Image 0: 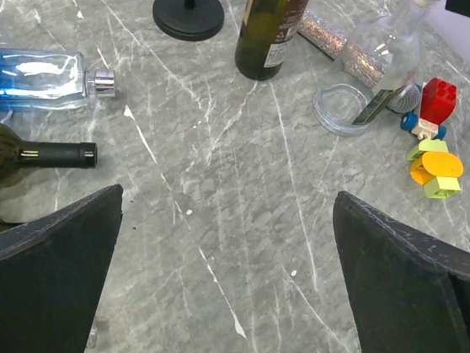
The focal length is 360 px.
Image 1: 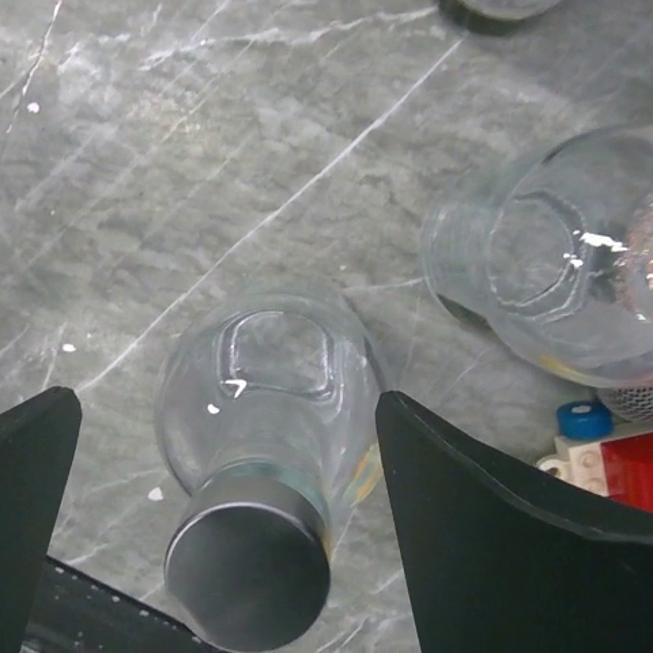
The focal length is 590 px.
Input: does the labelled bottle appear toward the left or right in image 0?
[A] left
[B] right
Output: [B] right
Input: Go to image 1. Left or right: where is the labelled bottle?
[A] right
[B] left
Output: [A] right
